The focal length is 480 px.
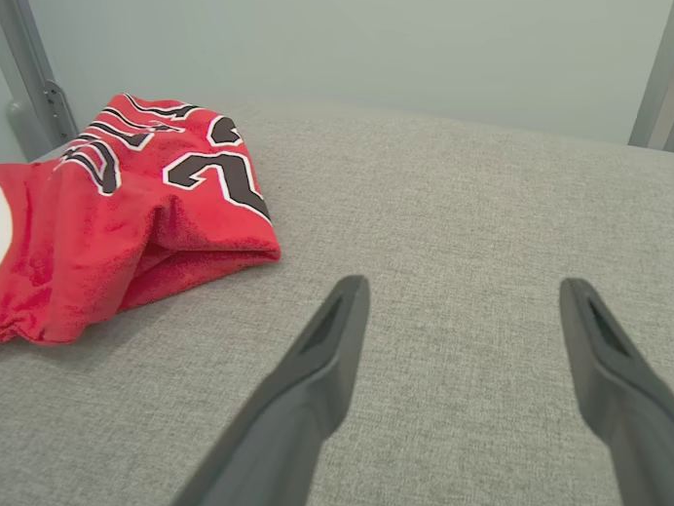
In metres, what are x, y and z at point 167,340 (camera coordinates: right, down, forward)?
(-0.074, 0.040, 0.232)

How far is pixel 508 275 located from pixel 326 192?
135 millimetres

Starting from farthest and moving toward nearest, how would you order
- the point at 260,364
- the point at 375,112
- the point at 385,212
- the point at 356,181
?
the point at 375,112 > the point at 356,181 > the point at 385,212 > the point at 260,364

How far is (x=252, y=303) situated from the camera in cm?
24.5

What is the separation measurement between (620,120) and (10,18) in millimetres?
936

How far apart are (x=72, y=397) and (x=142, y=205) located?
3.31 inches

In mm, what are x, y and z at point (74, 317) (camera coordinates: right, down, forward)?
(-102, 26, 214)

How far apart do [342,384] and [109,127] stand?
274mm

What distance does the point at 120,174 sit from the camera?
10.82 inches

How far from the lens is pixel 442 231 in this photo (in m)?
0.278

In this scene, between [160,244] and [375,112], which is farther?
[375,112]

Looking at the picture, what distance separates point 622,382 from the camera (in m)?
0.067

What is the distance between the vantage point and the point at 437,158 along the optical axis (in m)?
0.359

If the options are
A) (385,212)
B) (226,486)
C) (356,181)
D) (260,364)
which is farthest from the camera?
(356,181)

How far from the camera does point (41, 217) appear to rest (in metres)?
0.252

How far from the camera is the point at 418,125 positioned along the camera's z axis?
426mm

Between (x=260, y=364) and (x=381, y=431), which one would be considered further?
(x=260, y=364)

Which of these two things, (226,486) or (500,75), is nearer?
(226,486)

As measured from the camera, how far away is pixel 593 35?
1.981 feet

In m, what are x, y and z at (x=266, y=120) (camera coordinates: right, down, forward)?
(-0.058, -0.115, 0.438)

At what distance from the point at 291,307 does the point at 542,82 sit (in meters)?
0.597

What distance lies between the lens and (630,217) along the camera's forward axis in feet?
0.919

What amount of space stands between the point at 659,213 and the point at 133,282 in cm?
31.4
